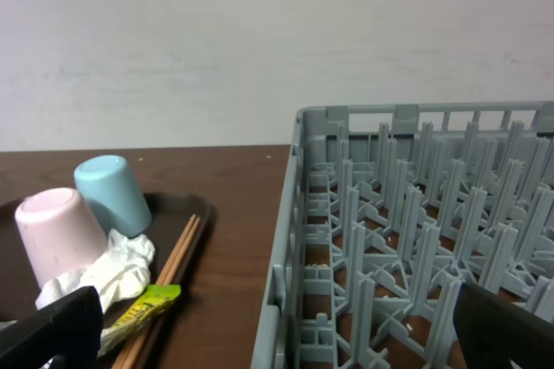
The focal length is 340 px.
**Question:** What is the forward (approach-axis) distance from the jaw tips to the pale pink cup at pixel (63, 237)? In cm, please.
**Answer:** 19.0 cm

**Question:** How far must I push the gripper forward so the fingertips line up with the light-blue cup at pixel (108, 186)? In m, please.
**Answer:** 0.264 m

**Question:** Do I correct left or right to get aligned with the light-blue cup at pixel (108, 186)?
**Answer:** Left

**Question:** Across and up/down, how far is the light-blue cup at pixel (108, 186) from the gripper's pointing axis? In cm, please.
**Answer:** Left: 18.8 cm, down: 8.0 cm

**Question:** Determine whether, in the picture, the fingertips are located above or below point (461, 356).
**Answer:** Above

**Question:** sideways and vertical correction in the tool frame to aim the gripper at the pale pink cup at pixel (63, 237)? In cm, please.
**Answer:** Left: 19.8 cm, down: 9.7 cm

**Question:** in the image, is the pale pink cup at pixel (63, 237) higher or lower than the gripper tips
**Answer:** Higher

